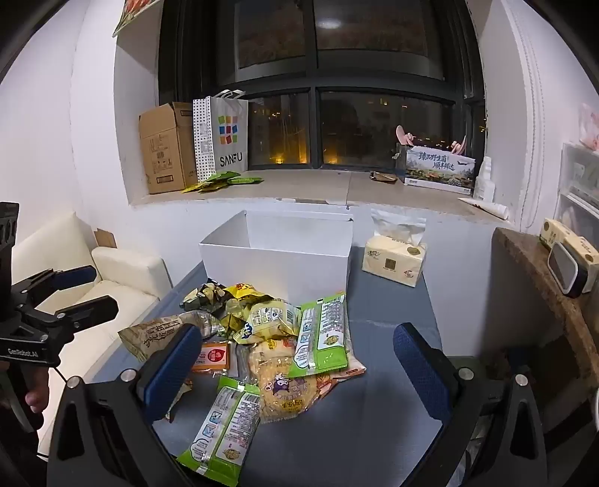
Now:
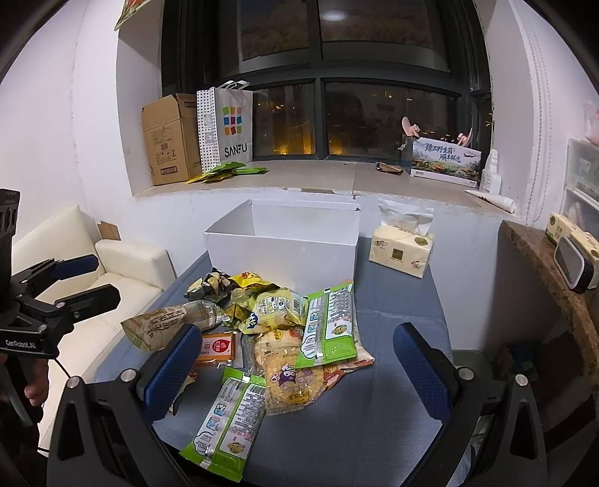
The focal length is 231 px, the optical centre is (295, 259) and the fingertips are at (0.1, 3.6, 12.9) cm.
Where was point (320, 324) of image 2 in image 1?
[312, 334]
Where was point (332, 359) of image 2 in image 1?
[324, 369]
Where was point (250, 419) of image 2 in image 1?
[245, 427]
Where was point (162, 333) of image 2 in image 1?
[159, 343]
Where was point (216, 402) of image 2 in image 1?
[212, 410]
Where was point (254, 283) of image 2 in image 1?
[248, 294]
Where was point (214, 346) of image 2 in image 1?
[210, 355]
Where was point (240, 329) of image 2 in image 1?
[235, 339]
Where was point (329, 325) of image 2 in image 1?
[321, 335]
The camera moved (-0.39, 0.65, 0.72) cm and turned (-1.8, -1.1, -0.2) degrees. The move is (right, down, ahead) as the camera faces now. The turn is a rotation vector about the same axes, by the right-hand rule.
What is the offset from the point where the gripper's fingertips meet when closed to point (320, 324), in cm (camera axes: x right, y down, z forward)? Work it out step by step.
Match in image 1: (312, 334)
Lens distortion: small
With the camera's turn undone = (312, 334) rotated by (1.8, 1.1, 0.2) degrees = (316, 326)
Shift in x = 316 − 320 = -4 px, too small to triangulate
Depth by eye ≈ 28.7 cm
Right of the camera ≈ 3.2 cm
Down from the camera ≈ 8.4 cm
Offset = (right, down, depth) − fingertips = (3.2, 8.4, 28.7) − (0.1, 3.6, 12.9) = (3.1, 4.8, 15.8) cm
Is that point where the fingertips would close? no
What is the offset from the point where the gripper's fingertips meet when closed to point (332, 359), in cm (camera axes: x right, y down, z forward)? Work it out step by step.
Match in image 1: (324, 369)
Lens distortion: small
With the camera's turn undone = (324, 369) rotated by (1.8, 1.1, 0.2) degrees = (328, 361)
Shift in x = 328 − 332 = -4 px, too small to triangulate
Depth by eye ≈ 23.3 cm
Right of the camera ≈ 4.1 cm
Down from the camera ≈ 11.0 cm
Offset = (right, down, depth) − fingertips = (4.1, 11.0, 23.3) − (0.1, 3.6, 12.9) = (4.0, 7.4, 10.4) cm
Is that point where the fingertips would close? no
